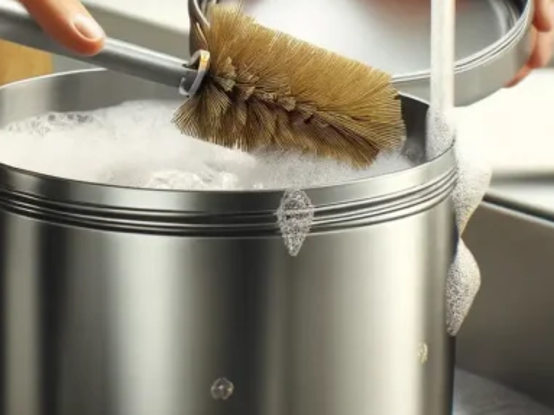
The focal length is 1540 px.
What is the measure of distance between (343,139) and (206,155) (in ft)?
0.34

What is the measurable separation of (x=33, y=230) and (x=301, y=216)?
0.10 meters

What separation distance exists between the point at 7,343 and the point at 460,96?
0.25 m

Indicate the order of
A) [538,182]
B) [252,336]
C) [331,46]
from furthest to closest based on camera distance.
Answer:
[538,182] > [331,46] > [252,336]

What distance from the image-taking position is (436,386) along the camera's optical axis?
0.56 m

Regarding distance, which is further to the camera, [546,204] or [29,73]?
[29,73]

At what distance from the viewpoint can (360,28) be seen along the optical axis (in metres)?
0.77

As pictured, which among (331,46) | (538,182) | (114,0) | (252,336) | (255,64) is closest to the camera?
(252,336)

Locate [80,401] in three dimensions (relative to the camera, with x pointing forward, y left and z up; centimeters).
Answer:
(52, 7, -7)

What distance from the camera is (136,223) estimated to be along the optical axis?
0.50 metres

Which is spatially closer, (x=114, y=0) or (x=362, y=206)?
(x=362, y=206)

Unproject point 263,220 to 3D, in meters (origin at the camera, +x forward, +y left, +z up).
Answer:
(0.50, 0.00, 0.00)

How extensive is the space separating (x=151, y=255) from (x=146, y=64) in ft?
0.46

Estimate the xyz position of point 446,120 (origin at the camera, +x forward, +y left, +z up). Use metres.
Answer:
(0.61, -0.07, 0.03)

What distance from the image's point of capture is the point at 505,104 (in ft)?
3.80

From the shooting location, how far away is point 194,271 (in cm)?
50

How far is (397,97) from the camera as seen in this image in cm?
60

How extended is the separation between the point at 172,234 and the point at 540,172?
0.48m

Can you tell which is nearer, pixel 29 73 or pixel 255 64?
pixel 255 64

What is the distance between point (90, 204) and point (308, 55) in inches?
5.2

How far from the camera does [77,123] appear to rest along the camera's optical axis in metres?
0.70

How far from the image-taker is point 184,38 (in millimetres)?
1209

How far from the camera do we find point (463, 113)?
3.37ft
